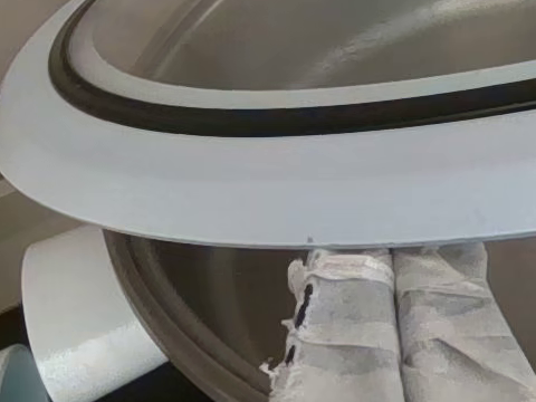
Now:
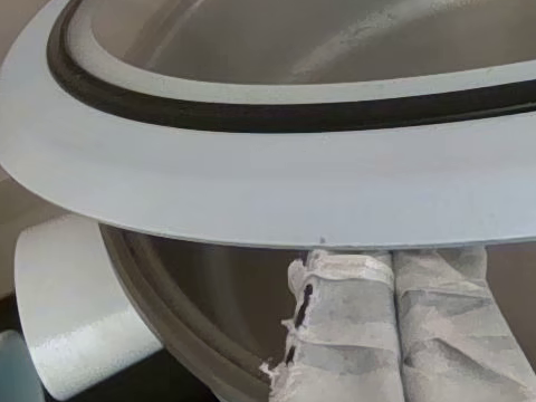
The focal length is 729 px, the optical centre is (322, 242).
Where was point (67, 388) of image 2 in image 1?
[73, 401]
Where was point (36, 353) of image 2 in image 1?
[43, 366]
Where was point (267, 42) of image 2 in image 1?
[270, 56]
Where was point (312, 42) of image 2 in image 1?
[314, 56]
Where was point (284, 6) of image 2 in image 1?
[286, 20]
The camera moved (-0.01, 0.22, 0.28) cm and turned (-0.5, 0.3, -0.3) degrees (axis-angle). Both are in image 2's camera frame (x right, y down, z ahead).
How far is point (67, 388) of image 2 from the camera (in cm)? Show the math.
Match in image 1: (73, 401)
Lens distortion: small
Without the rotation = (73, 401) rotated by (0.5, -0.3, 0.3) degrees = (68, 393)
Parallax in y = 393 - 388 = 5 px, too small to triangulate
Estimated depth: about 24.6 cm
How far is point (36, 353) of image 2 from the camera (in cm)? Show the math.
Match in image 1: (43, 366)
Lens distortion: small
Without the rotation = (43, 366) rotated by (0.5, -0.3, 0.3) degrees = (38, 358)
Parallax in y = 358 - 353 = 5 px, too small to triangulate
Estimated depth: about 24.4 cm
